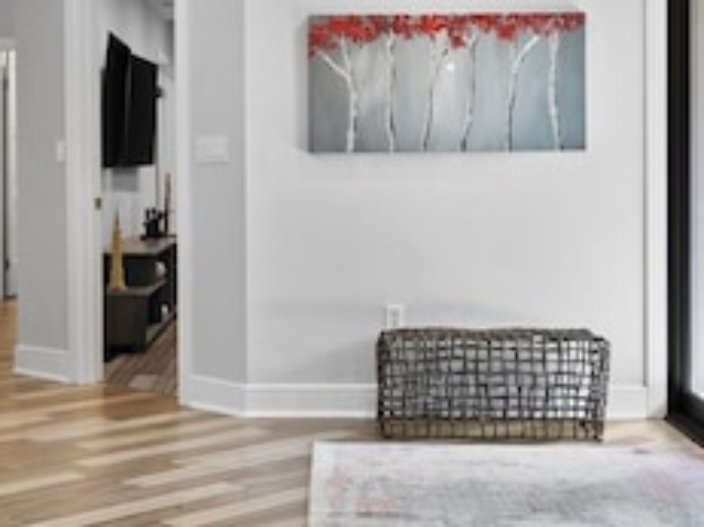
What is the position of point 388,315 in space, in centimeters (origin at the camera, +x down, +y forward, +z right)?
(24, 621, 17)

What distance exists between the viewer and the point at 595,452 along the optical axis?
5472 mm

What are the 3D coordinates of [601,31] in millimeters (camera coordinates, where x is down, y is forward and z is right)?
(-1082, 6100, 1165)

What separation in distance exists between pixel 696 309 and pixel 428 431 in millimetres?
1301

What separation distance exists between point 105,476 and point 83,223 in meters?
2.30

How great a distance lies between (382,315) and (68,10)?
2.40m

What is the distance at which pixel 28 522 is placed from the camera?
4410 mm

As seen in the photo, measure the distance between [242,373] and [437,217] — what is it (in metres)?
1.17

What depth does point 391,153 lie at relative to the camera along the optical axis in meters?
6.15

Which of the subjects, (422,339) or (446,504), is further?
(422,339)

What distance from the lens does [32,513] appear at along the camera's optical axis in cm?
452

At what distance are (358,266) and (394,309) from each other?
26 centimetres

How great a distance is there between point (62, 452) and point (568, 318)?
7.75ft

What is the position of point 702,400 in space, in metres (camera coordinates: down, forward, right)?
(0.59, 5.83, 1.53)

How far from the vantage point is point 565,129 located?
6.08 m

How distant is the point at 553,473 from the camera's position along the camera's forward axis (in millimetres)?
5086

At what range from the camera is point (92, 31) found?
703 centimetres

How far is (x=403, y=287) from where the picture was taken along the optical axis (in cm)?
622

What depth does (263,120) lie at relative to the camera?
6177 millimetres

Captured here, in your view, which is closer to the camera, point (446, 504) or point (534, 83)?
point (446, 504)
